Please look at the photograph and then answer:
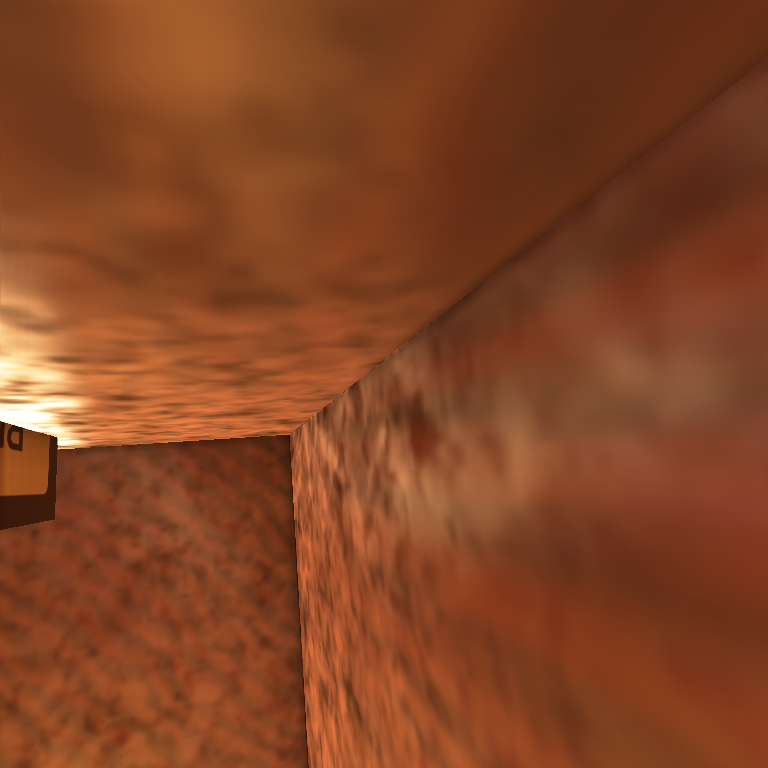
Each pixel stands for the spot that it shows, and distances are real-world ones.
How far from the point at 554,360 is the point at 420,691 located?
227 millimetres

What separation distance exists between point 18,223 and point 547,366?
164mm

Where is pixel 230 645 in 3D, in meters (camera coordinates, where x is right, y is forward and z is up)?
(-0.229, 0.683, -0.390)

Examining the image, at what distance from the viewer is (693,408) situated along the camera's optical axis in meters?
0.110

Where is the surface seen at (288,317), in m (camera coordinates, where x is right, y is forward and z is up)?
(-0.045, 0.216, 0.031)

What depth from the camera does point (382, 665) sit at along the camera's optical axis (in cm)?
33.9

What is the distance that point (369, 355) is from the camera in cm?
30.1

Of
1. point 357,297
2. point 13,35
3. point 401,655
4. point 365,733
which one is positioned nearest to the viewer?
point 13,35

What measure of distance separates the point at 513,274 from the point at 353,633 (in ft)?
1.206

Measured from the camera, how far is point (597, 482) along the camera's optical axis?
0.139 m

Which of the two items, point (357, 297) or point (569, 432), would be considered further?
point (357, 297)

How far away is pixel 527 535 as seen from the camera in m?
0.172

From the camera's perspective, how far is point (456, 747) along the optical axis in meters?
0.231

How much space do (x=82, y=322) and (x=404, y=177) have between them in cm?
15.8

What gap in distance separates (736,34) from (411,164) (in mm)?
67

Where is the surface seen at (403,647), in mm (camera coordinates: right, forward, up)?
(13, 297, -171)

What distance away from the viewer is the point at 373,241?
0.152 m

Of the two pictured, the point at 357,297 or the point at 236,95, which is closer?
the point at 236,95

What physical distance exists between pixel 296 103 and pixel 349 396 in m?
0.319

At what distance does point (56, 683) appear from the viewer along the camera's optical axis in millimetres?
609

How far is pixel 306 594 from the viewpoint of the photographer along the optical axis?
0.655m

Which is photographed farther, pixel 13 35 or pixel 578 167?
pixel 578 167

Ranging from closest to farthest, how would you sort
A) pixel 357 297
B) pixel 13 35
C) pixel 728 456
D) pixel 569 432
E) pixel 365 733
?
pixel 13 35, pixel 728 456, pixel 569 432, pixel 357 297, pixel 365 733
